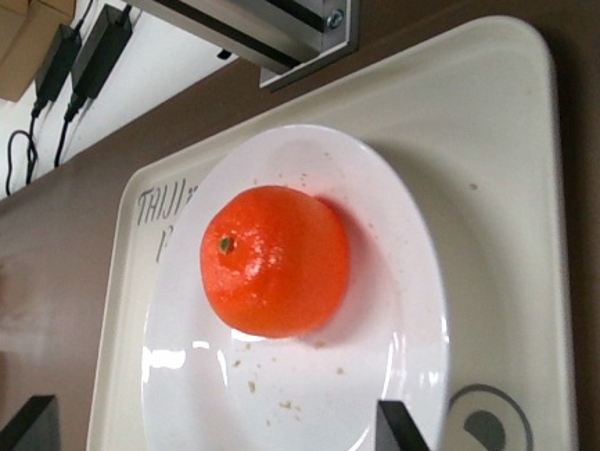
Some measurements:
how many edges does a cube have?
twelve edges

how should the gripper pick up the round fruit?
gently, around its sides, without squeezing hard

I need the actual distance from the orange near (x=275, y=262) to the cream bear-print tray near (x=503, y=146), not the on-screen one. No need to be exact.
11 centimeters or so.

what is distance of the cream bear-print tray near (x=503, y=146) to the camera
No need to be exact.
23 centimeters from the camera.

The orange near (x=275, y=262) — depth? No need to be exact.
That's 24 centimeters.

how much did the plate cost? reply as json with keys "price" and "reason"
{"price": null, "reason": "can't tell the price from a photo"}

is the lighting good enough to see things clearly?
yes, bright with some glare

